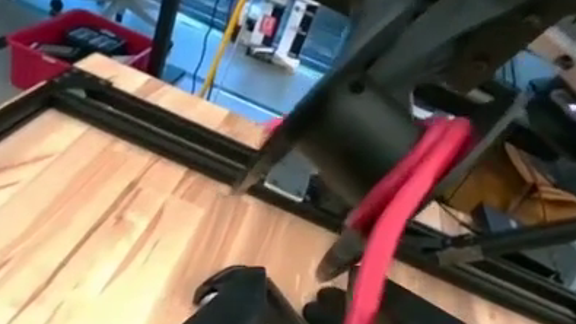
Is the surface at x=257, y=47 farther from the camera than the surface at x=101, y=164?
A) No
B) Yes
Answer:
B
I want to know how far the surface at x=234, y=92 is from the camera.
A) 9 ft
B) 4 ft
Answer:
A
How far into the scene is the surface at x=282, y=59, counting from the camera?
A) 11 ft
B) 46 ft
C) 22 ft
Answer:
A
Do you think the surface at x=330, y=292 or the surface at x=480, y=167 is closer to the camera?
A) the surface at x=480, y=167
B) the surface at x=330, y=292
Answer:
B
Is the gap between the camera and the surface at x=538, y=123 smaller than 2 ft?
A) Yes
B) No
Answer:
A
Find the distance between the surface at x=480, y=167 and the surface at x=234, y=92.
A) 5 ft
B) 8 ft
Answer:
A
